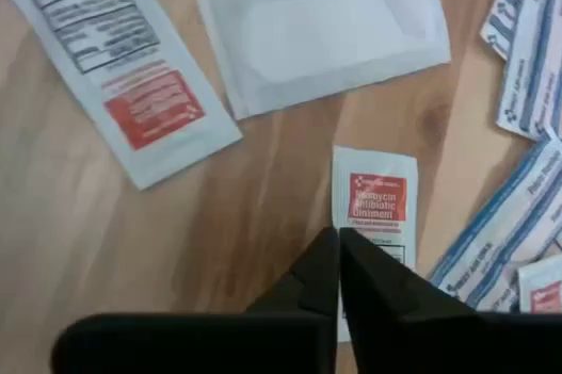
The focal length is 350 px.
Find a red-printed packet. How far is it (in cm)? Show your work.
Location: (115, 48)
Edge pixels: (76, 95), (176, 32)
Size in the image = sqrt((176 - 76)^2 + (95 - 32)^2) = 118 px
Actual size ≈ 3.2 cm
Depth = focal length * actual size / size in the image = 350 * 3.2 / 118 = 9.5 cm
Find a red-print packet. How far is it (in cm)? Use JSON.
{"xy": [373, 175], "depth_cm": 11.8}
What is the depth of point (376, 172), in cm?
11.9
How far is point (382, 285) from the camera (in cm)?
6.9
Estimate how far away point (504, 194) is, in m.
0.136
